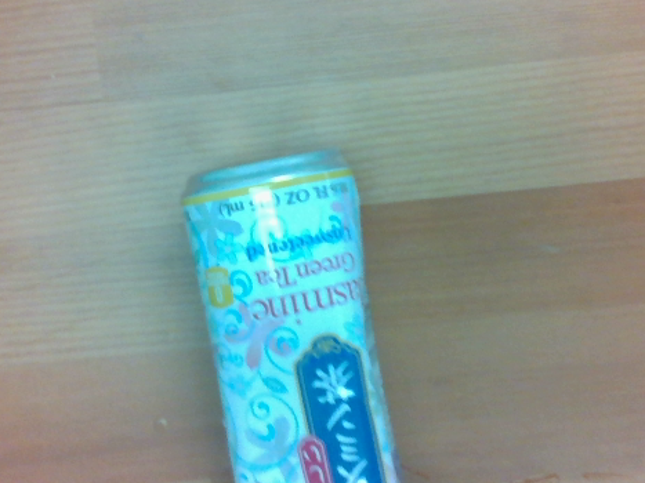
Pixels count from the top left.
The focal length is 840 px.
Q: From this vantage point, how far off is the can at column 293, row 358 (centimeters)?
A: 24 cm
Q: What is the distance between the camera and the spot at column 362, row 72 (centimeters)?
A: 27 cm
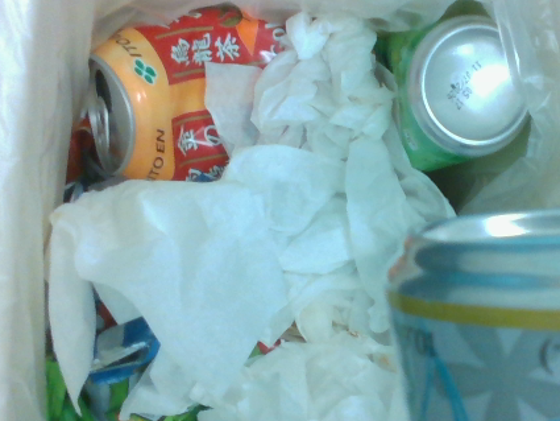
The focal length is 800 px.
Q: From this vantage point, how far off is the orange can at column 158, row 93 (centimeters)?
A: 33 cm
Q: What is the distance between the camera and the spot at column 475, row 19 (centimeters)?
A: 29 cm
